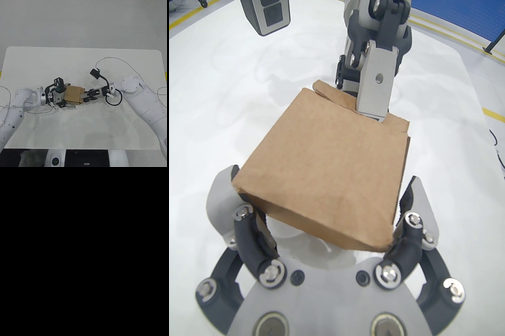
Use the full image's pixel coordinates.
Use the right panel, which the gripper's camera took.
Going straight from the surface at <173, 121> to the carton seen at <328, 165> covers 7.9in.
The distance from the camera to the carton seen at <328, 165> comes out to 3.4in.
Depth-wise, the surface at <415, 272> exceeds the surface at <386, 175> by 1.9in.
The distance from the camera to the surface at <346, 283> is 2.2in.
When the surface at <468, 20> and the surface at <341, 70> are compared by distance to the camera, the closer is the surface at <341, 70>.
